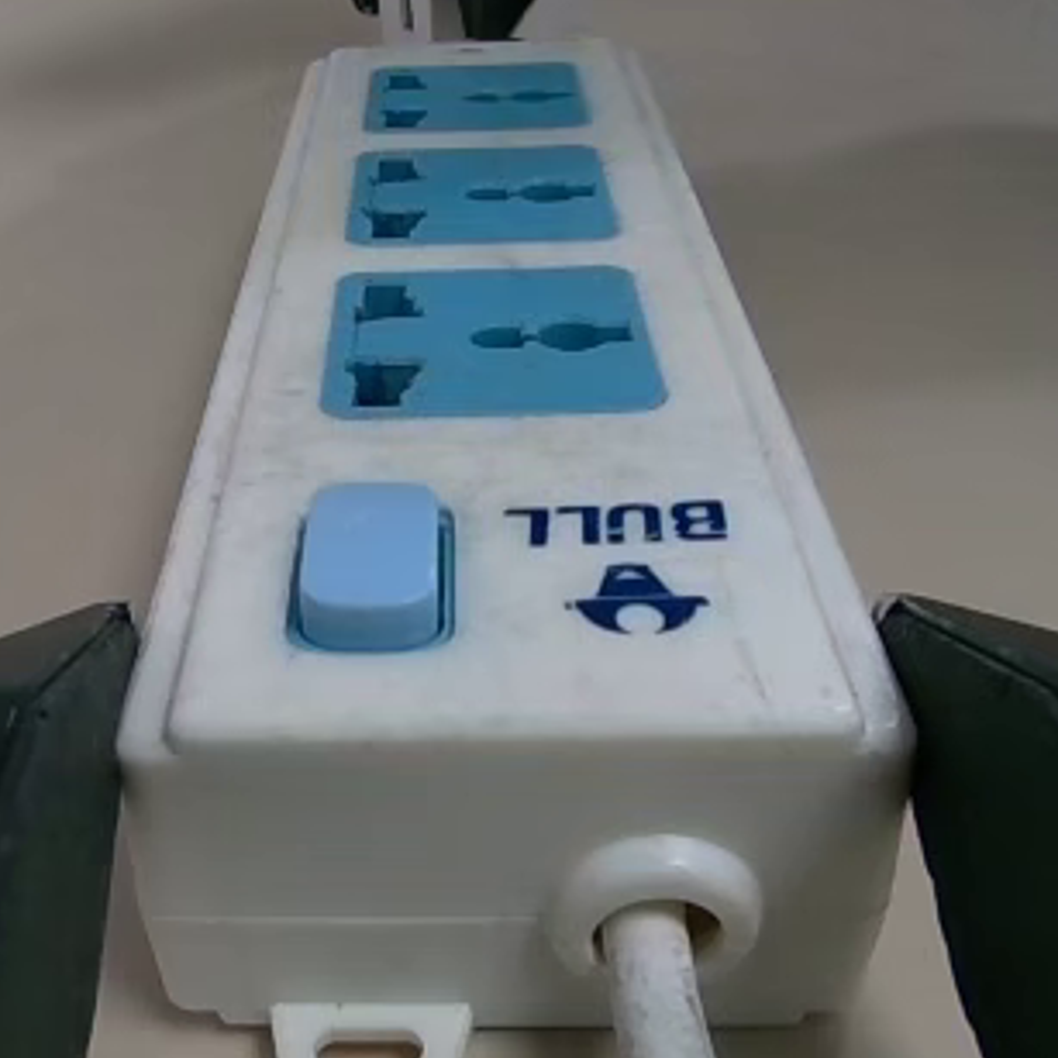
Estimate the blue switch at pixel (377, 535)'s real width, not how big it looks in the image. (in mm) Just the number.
11

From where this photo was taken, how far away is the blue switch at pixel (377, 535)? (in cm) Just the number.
10.4

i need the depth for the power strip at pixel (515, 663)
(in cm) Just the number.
9.6

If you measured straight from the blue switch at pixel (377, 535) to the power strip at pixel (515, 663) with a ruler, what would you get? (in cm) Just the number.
1.5

